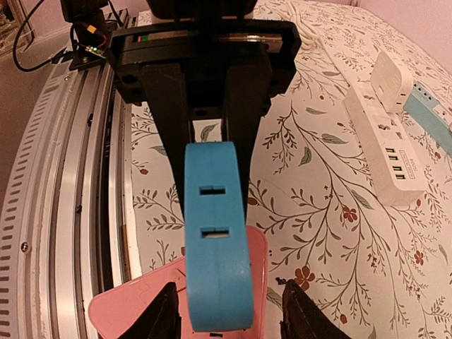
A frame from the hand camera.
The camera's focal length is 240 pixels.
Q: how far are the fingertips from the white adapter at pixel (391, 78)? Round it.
It measures 26 centimetres.
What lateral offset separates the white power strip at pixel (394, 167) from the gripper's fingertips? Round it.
16 centimetres to the right, more or less.
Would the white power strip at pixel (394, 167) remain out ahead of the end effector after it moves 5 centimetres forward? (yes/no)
Yes.
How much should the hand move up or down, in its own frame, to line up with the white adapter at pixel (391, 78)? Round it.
You'd move 9 centimetres up.
